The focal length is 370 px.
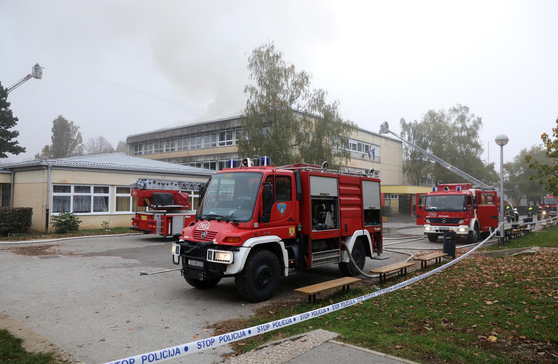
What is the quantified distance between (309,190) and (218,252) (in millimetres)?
2755

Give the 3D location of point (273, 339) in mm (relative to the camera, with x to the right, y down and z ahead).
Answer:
(-85, 2265, 5336)

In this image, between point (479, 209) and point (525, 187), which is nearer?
point (479, 209)

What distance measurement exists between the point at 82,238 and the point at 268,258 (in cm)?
1439

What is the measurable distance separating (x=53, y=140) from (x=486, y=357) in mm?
86866

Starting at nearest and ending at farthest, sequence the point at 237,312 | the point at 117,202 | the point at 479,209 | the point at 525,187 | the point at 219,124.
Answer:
the point at 237,312 → the point at 479,209 → the point at 117,202 → the point at 219,124 → the point at 525,187

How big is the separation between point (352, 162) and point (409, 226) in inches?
578

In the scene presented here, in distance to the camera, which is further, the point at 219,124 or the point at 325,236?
the point at 219,124

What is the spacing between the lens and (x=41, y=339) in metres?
5.41

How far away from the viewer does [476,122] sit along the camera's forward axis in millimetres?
51031

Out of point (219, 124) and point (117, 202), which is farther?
point (219, 124)

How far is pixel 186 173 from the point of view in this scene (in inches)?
1067

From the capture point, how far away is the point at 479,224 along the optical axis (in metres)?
19.5

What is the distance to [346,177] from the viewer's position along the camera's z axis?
404 inches

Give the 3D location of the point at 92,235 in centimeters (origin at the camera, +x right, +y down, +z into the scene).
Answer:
(-987, 281, 1967)

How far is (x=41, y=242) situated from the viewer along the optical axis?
16719 millimetres

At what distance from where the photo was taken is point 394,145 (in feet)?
173

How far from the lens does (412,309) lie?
6.65 metres

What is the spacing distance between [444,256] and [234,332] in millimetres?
9854

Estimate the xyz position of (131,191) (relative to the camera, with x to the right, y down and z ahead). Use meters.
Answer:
(-7.27, 0.46, 18.34)

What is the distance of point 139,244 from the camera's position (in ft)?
55.8

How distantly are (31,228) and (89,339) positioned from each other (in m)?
19.1

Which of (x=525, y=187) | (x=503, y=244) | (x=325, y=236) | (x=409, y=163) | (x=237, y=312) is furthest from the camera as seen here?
(x=525, y=187)
